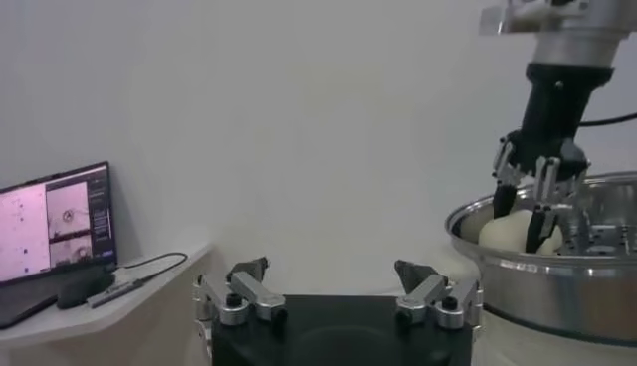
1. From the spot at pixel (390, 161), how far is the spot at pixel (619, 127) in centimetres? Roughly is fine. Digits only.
44
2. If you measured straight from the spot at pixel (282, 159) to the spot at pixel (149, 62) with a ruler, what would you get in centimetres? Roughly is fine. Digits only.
40
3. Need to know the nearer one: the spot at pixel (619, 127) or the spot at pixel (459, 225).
spot at pixel (459, 225)
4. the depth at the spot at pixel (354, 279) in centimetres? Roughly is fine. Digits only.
75
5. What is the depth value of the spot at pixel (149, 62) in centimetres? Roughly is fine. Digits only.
79
